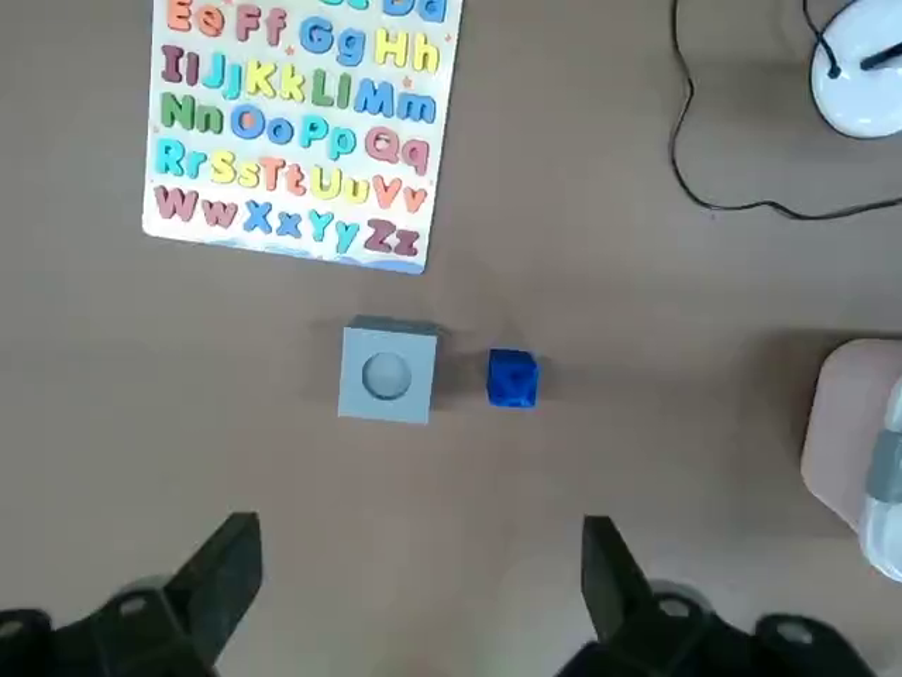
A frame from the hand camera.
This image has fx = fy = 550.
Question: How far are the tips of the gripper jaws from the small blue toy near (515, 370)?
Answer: 39.9 cm.

